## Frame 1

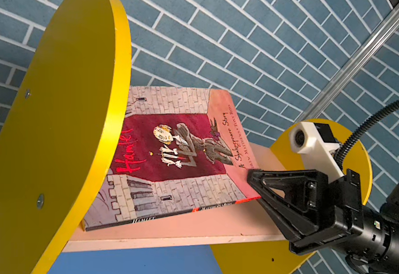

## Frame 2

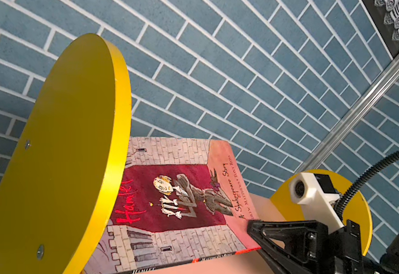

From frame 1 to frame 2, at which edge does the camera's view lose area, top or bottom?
bottom
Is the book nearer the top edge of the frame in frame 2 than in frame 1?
no
